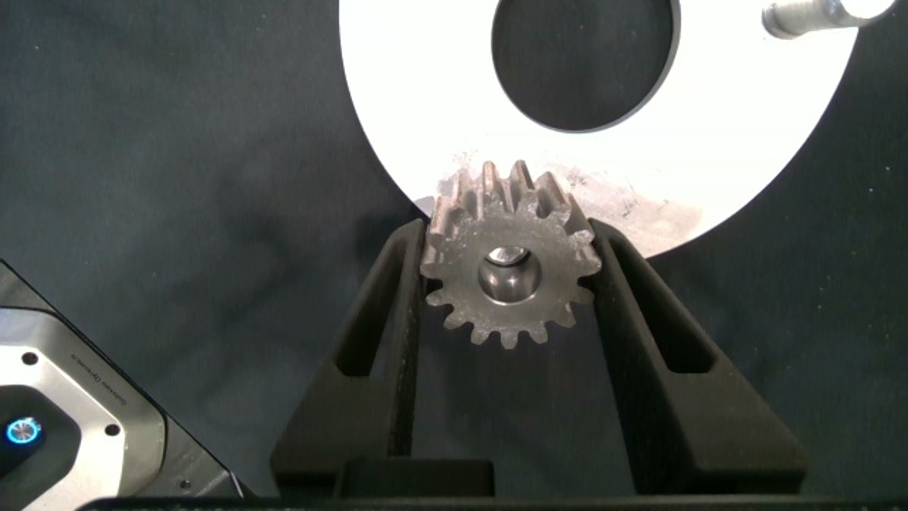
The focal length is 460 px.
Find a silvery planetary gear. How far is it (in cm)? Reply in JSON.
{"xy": [525, 290], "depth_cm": 11.1}
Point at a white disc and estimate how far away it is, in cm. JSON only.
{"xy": [660, 172], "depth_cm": 13.6}
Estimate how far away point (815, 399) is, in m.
0.166
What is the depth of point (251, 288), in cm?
17.9
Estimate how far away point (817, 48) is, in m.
0.118
